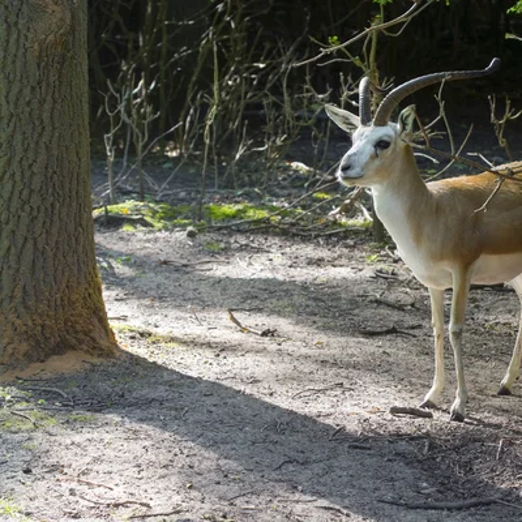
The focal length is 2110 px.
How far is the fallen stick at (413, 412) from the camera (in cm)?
1175.8
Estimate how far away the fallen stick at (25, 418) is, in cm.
1069.9
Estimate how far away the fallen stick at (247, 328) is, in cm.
1478.1
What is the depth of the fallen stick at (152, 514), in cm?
892.2
